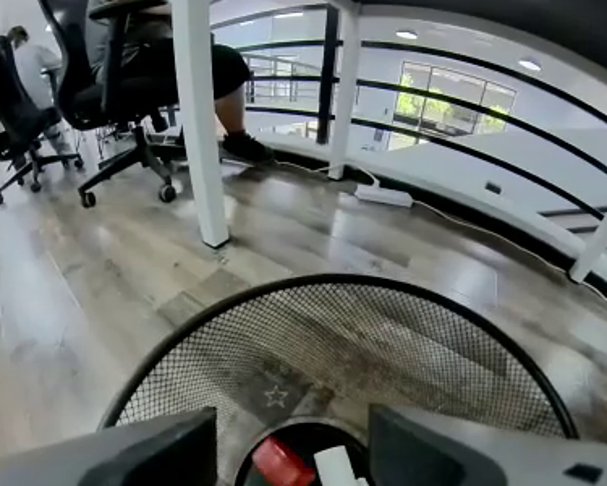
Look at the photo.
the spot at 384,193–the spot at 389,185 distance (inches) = 4.4
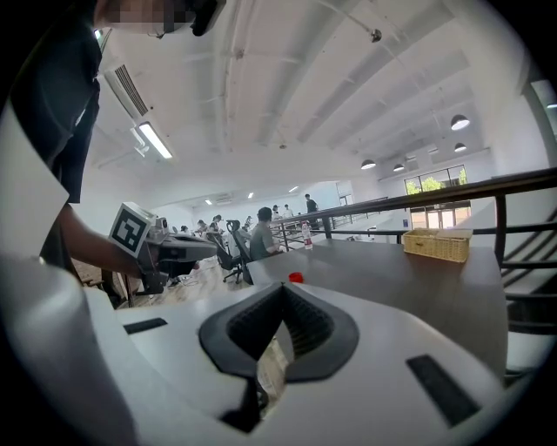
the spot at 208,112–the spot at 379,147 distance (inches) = 249.3
